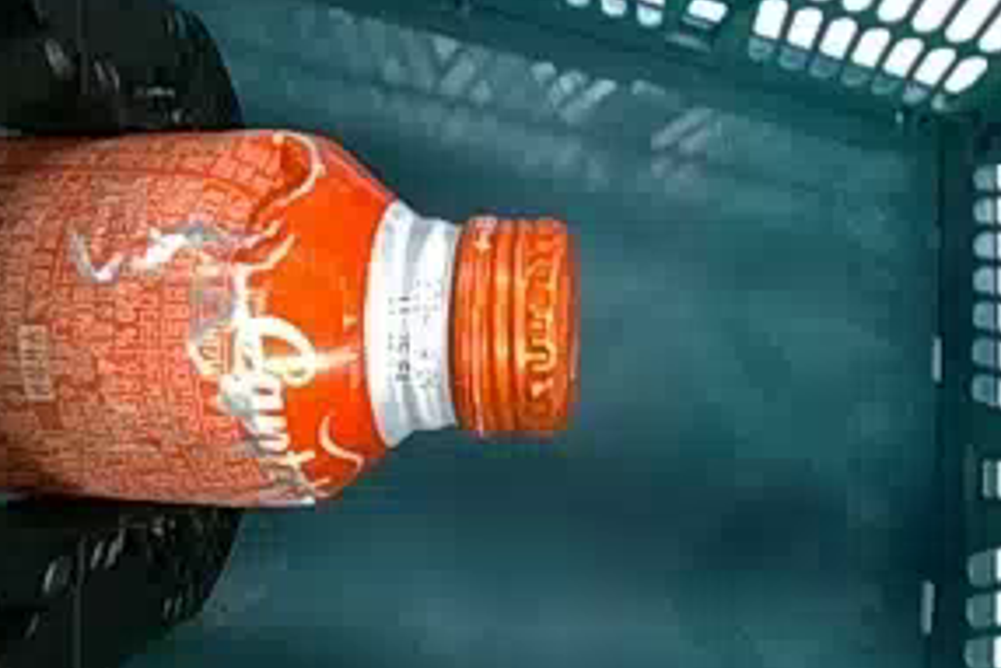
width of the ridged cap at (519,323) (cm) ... 2.3
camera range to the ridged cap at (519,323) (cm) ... 13.6
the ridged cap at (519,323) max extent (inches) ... 1.6
